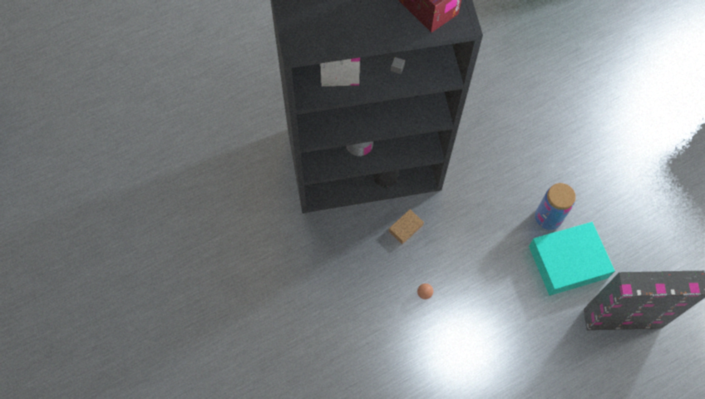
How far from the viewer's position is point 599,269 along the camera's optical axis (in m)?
1.93

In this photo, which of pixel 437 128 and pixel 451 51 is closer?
pixel 451 51

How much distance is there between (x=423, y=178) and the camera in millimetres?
2078

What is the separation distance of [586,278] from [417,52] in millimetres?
714

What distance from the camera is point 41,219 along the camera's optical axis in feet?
6.68

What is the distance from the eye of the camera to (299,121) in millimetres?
1762

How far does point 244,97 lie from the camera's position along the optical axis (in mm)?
2188

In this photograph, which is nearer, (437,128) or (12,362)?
(437,128)

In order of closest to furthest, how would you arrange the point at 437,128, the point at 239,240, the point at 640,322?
the point at 437,128
the point at 640,322
the point at 239,240

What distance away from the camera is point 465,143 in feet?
7.01

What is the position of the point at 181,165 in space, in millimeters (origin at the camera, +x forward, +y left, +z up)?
(2101, 451, 89)

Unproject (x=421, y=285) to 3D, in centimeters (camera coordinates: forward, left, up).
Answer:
(193.7, -16.9, -20.9)

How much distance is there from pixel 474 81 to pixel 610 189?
0.47m

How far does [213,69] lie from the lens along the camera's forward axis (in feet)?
7.30

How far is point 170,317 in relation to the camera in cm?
193.4

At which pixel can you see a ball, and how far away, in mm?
(425, 291), 1926 mm

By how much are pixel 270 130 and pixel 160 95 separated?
0.32 meters

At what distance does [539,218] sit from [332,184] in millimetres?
533
